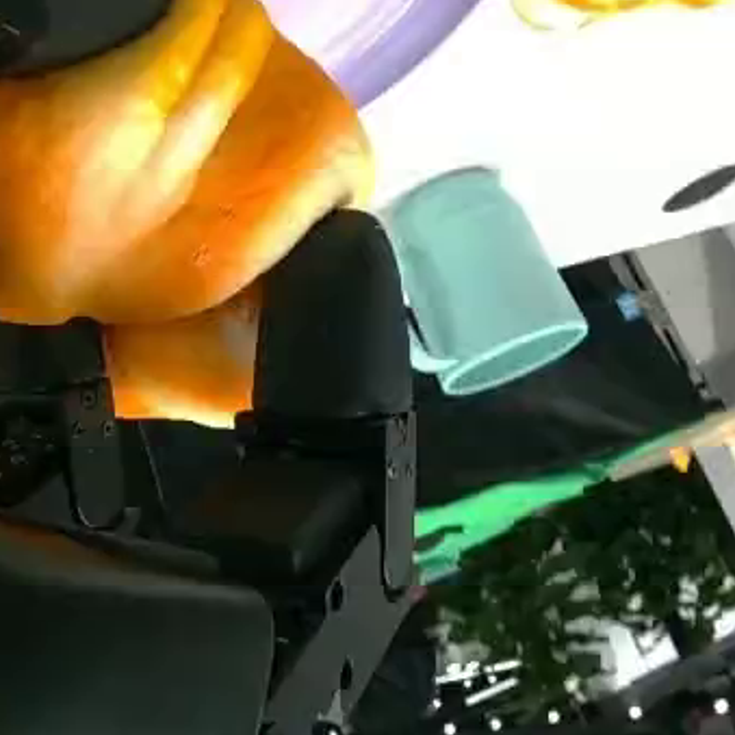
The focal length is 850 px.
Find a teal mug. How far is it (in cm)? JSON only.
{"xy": [493, 306], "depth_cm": 39.9}
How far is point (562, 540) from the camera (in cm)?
448.2
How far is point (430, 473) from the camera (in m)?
0.937
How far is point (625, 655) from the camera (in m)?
4.364
